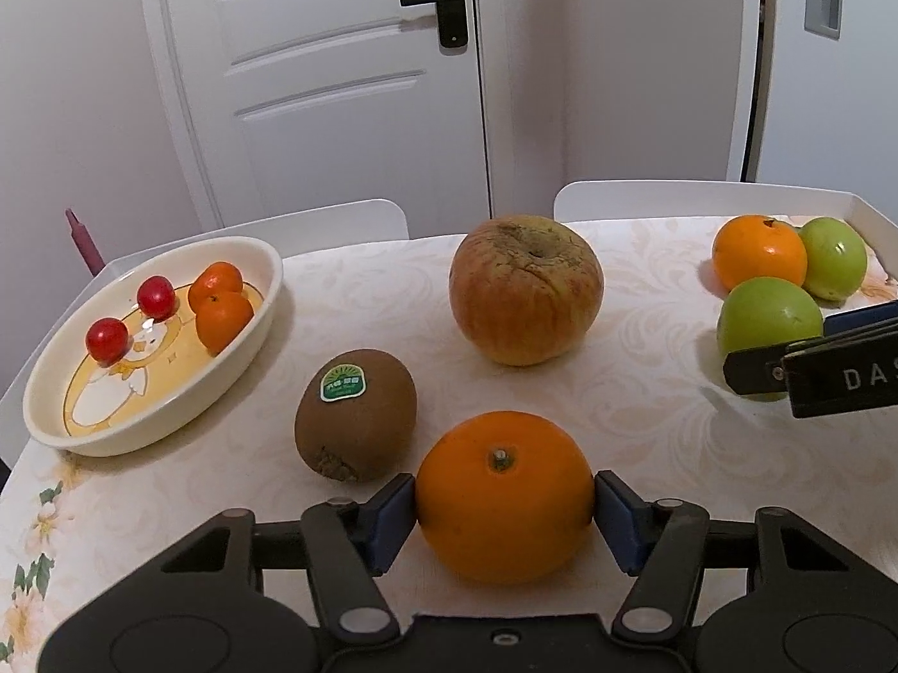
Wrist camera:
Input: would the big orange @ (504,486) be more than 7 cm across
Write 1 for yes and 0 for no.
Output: 0
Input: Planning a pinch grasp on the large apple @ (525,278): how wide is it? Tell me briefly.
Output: It's about 6.7 cm across.
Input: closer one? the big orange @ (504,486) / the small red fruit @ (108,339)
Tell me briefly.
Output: The big orange is closer.
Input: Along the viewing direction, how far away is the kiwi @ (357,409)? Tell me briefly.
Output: It's 16.9 cm away.
